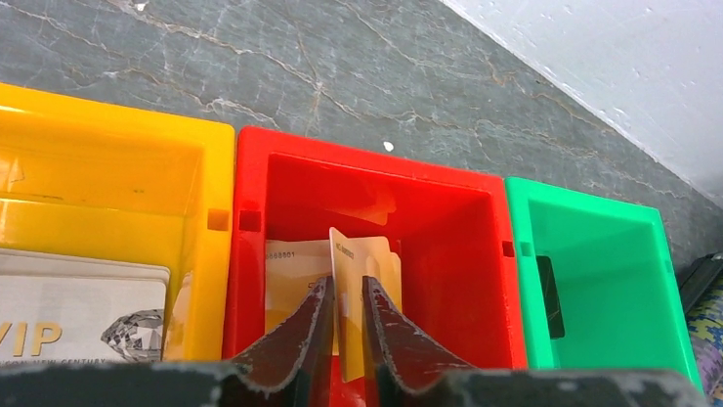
1. If two balls were rolled at equal speed straight from the camera, one to the gold VIP card at column 9, row 318 and one to the black card at column 561, row 327, which object would be hit later, the black card at column 561, row 327 or the gold VIP card at column 9, row 318?
the black card
2. Judged from the camera's view, is the sentence 'the gold VIP card at column 9, row 318 is not on the gripper's right' false or true?
true
3. If the image were spun half a turn in its own plane, would the gold VIP card at column 9, row 318 lie to the right or left of the black card at column 561, row 327?
right
4. Would the yellow bin at column 71, row 176 be cut away before the middle if you cropped the photo bit by bit from its left side?
yes
5. Seen from the camera, would moving leftward make the gripper's sideways miss of the black card at column 561, row 327 worse?
yes
